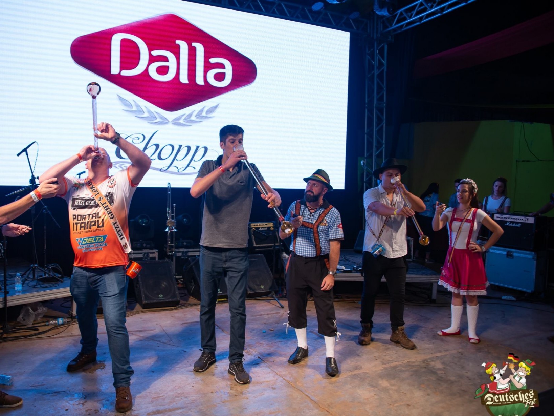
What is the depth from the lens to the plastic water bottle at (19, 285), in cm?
476.6
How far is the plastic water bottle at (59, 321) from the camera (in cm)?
476.2
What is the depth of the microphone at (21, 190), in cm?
438.7
